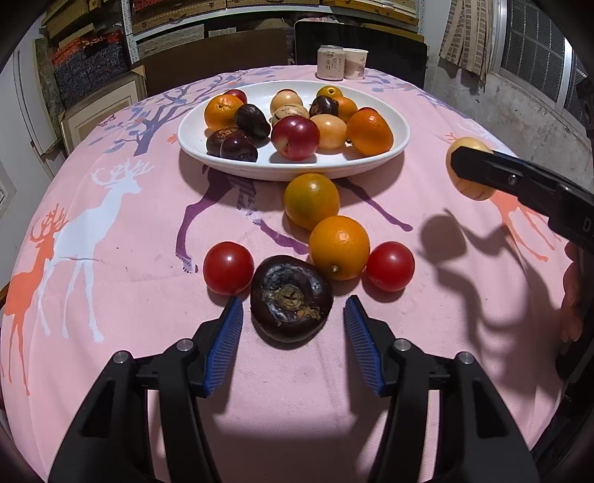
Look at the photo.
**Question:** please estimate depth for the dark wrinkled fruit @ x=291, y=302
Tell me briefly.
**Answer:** From where the picture was taken, the dark wrinkled fruit @ x=291, y=302 is about 10.9 cm away.

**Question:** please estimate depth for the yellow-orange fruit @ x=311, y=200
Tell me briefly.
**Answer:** From where the picture was taken, the yellow-orange fruit @ x=311, y=200 is about 13.6 cm away.

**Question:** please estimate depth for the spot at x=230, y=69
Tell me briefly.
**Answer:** From where the picture was taken, the spot at x=230, y=69 is about 96.6 cm away.

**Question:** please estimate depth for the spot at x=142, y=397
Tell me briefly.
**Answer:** From where the picture was taken, the spot at x=142, y=397 is about 5.5 cm away.

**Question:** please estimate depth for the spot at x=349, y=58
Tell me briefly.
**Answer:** From where the picture was taken, the spot at x=349, y=58 is about 40.0 cm away.

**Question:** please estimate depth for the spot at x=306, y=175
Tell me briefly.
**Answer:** From where the picture was taken, the spot at x=306, y=175 is about 14.3 cm away.

